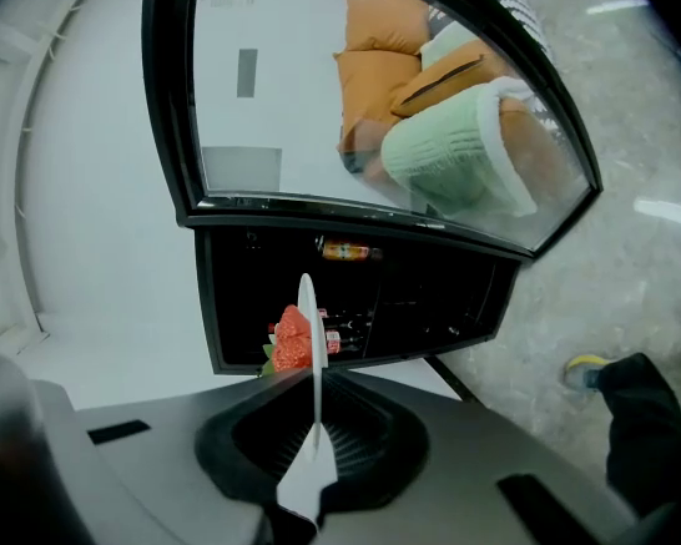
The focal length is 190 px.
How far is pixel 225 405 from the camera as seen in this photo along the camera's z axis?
4.9 centimetres

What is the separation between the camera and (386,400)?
6.7cm

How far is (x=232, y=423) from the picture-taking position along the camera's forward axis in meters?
0.044

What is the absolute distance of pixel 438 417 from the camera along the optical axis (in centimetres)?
5.2

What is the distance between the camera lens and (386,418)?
6.2 cm

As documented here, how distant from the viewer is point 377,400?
0.070 m

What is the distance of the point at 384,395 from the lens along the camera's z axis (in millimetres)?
70

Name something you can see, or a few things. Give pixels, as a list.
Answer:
- strawberries (292, 339)
- plate (308, 303)
